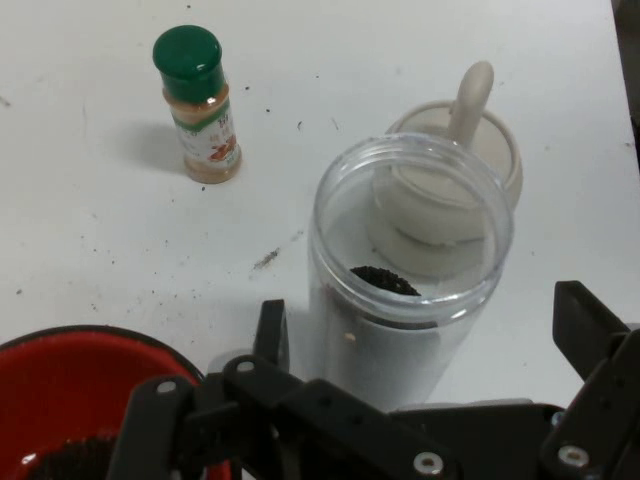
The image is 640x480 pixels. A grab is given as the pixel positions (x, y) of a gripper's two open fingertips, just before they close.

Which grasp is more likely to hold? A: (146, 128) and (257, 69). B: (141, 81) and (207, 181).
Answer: A

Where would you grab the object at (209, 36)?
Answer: [[143, 98], [246, 79]]

